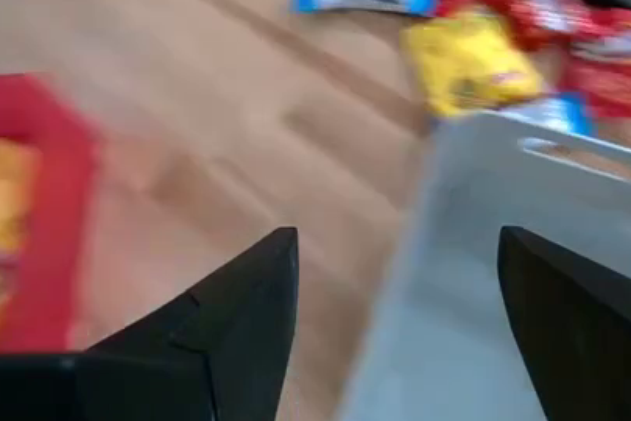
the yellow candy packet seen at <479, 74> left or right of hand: right
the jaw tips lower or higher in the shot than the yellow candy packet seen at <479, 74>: lower
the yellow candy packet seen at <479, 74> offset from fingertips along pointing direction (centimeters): 21.6
